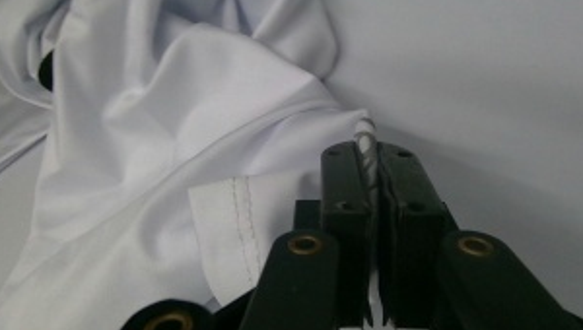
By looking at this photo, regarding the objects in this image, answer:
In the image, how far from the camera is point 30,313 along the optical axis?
17.2cm

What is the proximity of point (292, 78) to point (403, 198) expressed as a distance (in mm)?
77

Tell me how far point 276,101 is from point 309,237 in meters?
0.079

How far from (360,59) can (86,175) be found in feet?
0.401

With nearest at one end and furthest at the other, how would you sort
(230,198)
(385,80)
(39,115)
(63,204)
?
(230,198)
(385,80)
(63,204)
(39,115)

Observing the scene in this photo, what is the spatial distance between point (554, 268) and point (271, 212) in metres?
0.078

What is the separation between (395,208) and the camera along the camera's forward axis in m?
0.075

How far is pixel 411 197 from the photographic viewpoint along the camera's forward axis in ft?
0.248

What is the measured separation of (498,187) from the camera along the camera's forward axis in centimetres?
12.6

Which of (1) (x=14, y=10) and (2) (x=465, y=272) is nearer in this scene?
(2) (x=465, y=272)

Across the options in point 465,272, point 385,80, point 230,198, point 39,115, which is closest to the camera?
point 465,272

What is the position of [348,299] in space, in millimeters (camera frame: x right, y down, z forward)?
(11, 25, 79)

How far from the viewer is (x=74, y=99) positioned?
0.171m

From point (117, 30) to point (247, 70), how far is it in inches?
2.50

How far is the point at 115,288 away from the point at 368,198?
0.330 feet

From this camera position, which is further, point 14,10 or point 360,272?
point 14,10

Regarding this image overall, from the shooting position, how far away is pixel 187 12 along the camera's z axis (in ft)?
0.589

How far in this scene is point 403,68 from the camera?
15.9cm

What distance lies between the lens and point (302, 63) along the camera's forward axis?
0.533ft

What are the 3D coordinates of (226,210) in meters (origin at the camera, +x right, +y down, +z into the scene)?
(-0.016, 0.011, 0.108)

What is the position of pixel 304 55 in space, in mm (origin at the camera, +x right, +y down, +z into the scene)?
(5, -43, 163)

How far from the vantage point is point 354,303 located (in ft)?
0.258

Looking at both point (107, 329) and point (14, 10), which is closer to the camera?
point (107, 329)
